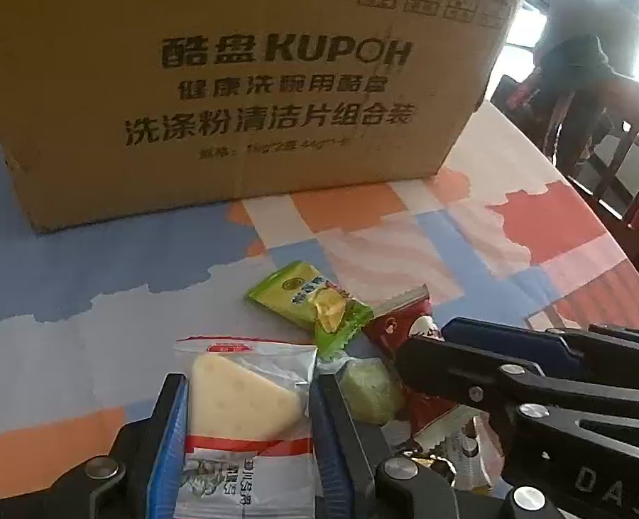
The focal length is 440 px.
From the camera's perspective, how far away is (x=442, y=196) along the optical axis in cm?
25.8

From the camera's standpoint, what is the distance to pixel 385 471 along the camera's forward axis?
7.8cm

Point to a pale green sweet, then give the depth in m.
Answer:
(370, 395), 0.159 m

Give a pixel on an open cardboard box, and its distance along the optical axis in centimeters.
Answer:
(233, 77), 15.3 centimeters

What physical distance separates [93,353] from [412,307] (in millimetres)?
129

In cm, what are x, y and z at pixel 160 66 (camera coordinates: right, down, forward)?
(-5.4, -6.9, 13.6)

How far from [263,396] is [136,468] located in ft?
0.157

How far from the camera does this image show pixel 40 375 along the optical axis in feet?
0.460

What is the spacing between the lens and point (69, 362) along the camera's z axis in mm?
147

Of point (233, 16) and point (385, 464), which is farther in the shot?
point (233, 16)

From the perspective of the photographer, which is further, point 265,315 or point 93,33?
point 265,315

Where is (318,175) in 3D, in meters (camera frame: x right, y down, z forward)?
(0.000, -0.043, 0.223)

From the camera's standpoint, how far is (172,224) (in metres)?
0.200

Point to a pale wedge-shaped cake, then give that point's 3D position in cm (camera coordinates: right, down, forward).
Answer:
(245,422), at (-1.9, 4.3, 11.0)

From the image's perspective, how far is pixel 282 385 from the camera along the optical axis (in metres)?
0.120

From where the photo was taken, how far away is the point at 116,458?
7.5cm

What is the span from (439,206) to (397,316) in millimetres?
102

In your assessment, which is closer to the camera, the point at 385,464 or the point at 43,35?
the point at 385,464

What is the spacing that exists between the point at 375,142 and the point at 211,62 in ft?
0.324

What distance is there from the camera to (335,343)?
0.558 ft
